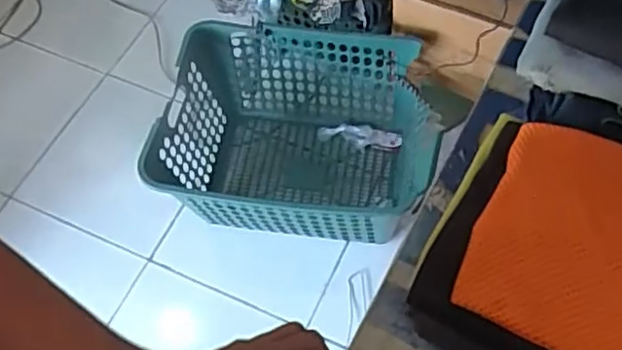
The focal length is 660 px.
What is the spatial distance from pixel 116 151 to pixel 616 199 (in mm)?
1413

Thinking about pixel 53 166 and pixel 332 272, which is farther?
pixel 53 166

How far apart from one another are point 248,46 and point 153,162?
0.340 metres

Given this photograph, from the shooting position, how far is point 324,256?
4.819ft

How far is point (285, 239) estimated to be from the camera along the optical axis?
148.5 centimetres

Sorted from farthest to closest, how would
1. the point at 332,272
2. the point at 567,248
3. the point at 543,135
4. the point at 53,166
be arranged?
1. the point at 53,166
2. the point at 332,272
3. the point at 543,135
4. the point at 567,248

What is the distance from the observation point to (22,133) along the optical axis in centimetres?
172.5

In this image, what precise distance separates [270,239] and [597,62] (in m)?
1.045

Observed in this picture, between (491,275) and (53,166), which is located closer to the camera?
(491,275)

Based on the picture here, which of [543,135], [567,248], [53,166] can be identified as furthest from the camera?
[53,166]

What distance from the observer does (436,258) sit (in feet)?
1.816

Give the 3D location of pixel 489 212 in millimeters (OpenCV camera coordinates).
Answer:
(140, 29, 512)

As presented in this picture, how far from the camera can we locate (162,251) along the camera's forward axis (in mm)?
1511

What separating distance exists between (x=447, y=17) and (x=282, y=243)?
2.000 ft

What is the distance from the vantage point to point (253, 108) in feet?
5.328

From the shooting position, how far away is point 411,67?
1457 millimetres

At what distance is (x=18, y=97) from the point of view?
1745mm

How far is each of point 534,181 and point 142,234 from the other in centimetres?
129.7

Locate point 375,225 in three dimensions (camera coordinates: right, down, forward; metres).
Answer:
(0.139, 0.106, 1.415)

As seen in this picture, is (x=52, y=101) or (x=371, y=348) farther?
(x=52, y=101)

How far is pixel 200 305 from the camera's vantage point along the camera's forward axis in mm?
1516

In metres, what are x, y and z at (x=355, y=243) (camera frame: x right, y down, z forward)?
(0.099, 0.148, 1.450)

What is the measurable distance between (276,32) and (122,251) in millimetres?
597
